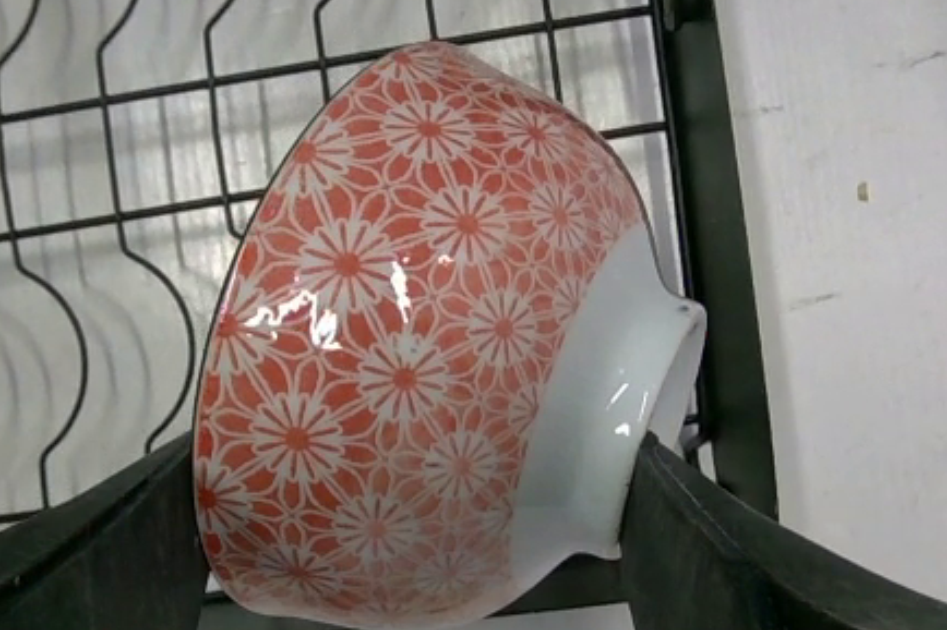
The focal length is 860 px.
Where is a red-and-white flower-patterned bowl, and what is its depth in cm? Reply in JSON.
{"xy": [452, 343], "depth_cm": 12.0}
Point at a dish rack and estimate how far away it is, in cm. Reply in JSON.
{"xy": [68, 38], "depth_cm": 29.3}
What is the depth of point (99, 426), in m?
0.290
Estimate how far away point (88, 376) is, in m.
0.291
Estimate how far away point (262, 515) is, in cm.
12.2
